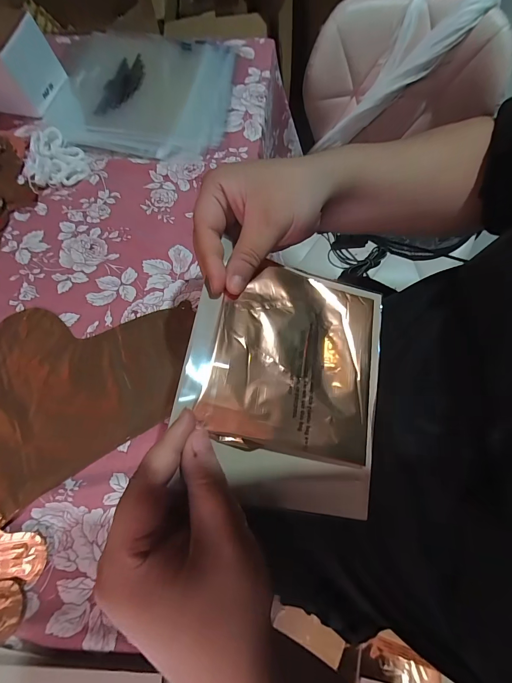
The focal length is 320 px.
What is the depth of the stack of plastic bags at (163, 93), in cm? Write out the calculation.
Endpoints: (45, 112), (229, 112)
Real size: about 26.7 cm
Size in the image = 229 - 45 = 184 px
Depth = focal length * real size / size in the image = 320 * 26.7 / 184 = 46.4 cm
